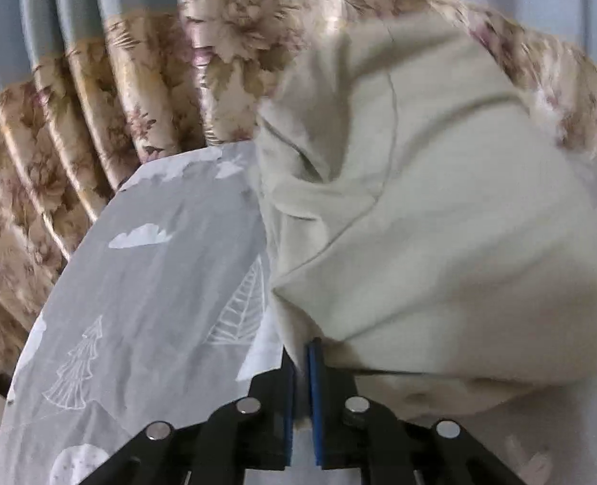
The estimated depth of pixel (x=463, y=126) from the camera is 13.0 cm.
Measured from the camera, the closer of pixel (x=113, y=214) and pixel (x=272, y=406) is pixel (x=272, y=406).
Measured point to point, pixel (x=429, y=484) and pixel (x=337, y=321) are 8.2 cm apart.
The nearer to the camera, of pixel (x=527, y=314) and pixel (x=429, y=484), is pixel (x=429, y=484).
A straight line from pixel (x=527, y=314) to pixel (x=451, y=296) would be 3.7 cm long.
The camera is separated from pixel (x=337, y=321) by 12.6 cm.
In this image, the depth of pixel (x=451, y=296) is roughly 10.9 cm.
